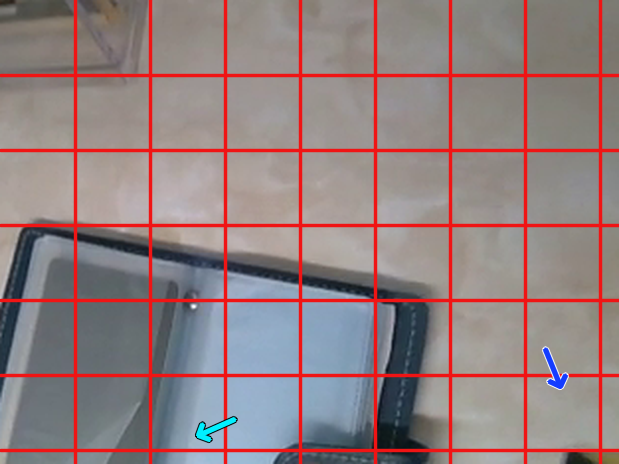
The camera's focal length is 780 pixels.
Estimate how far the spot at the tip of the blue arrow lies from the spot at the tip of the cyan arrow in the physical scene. 0.109 meters
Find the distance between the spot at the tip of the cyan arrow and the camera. 0.250 meters
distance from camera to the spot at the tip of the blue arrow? 0.229 meters
